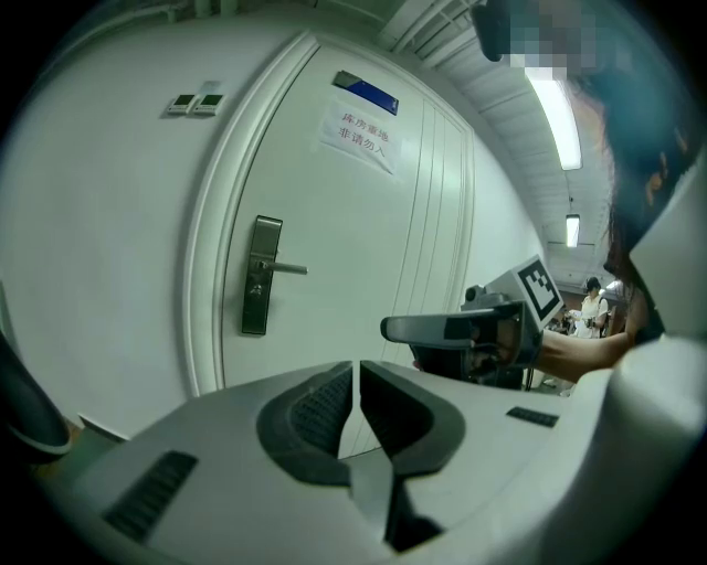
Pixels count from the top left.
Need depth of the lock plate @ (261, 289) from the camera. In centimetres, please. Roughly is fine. 42 centimetres
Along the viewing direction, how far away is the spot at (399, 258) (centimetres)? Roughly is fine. 59 centimetres
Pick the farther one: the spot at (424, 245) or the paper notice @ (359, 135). the spot at (424, 245)
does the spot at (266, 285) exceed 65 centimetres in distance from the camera no
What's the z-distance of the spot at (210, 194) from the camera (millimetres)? 319 millimetres
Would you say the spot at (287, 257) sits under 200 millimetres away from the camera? no
